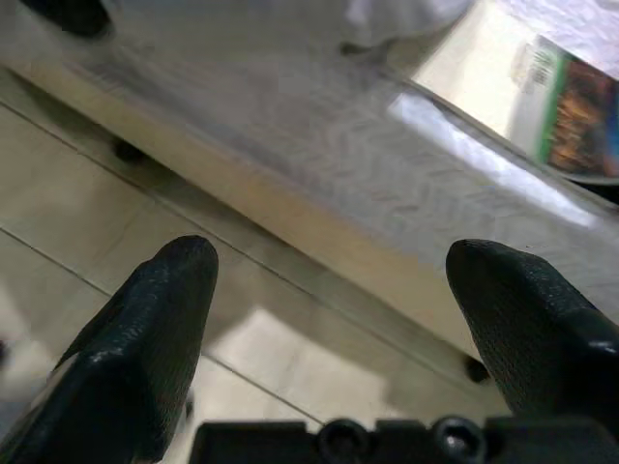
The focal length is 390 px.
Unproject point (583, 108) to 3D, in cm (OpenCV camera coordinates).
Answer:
(31.1, -13.3, 43.5)

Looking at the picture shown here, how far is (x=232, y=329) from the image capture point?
689mm

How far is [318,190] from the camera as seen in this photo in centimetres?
49.5

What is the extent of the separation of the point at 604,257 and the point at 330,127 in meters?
0.319

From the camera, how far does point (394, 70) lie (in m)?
0.390

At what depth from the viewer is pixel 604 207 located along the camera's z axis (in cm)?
38.8

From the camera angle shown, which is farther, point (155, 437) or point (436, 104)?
point (436, 104)

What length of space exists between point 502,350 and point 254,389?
2.114ft

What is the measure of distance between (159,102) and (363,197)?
286 millimetres

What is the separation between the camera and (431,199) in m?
0.429

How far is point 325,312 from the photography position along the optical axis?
74.5 centimetres

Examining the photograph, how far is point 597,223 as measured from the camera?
38.6 cm

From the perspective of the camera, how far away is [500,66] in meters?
0.436

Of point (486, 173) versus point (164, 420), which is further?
point (486, 173)

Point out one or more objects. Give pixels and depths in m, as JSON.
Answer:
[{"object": "tiled floor", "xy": [115, 232], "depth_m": 0.708}]

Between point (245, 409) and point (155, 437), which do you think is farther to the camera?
point (245, 409)

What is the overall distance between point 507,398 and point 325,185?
16.37 inches

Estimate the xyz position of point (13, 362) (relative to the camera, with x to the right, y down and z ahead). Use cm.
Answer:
(-43.3, 19.9, 57.0)
